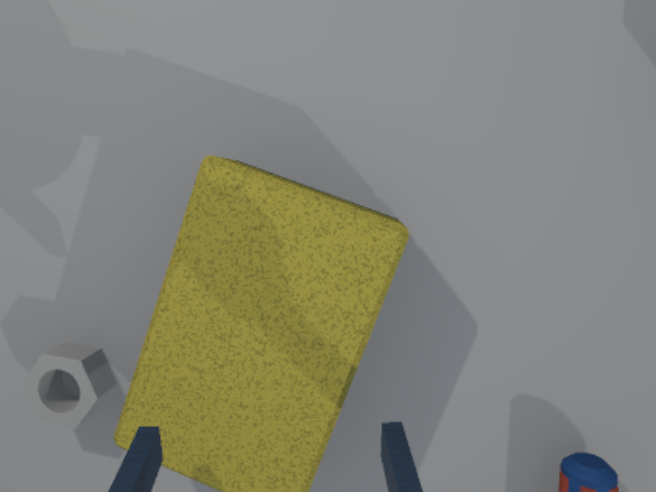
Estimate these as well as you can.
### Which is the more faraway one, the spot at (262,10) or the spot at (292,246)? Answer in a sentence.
The farther one is the spot at (262,10).

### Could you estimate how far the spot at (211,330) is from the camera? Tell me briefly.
Roughly 14.3 centimeters.

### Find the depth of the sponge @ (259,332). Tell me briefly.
Roughly 14.1 centimeters from the viewpoint.

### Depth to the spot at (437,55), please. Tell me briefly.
15.5 centimeters.

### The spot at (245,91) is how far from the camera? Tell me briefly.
Depth: 16.2 centimeters.

